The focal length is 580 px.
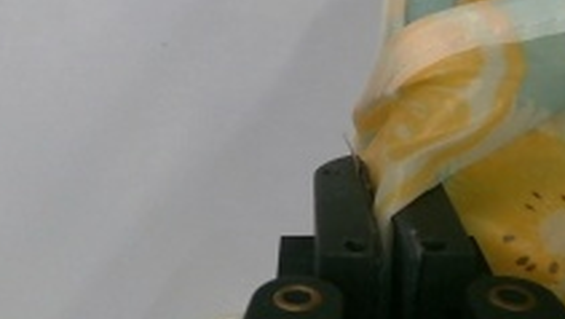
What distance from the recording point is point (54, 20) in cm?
27.6

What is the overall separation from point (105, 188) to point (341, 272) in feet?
0.60

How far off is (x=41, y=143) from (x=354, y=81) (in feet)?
0.46

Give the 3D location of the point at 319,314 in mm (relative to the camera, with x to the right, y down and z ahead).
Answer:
(5, 19, 69)

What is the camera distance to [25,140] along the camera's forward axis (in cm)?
26.3

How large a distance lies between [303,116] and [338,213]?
0.455 ft

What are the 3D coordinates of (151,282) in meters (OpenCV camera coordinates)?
(-0.051, 0.048, 0.229)

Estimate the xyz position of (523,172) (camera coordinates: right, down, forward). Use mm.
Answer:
(42, 2, 100)

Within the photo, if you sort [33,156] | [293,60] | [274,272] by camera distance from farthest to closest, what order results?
[33,156] → [293,60] → [274,272]

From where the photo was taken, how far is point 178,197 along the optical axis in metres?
0.23

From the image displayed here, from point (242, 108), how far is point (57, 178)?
0.09m

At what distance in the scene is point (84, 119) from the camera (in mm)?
257

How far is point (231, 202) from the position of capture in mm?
228

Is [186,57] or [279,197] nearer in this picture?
[279,197]

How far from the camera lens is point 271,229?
0.22m

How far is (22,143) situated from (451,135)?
221 mm

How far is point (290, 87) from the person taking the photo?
23.3cm

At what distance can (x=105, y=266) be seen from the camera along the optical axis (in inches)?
9.32

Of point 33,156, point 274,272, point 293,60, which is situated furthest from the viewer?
point 33,156

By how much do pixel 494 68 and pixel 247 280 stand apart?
14.7cm

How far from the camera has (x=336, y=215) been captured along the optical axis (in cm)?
9.1

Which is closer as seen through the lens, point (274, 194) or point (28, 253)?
point (274, 194)

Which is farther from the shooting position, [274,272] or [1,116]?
[1,116]
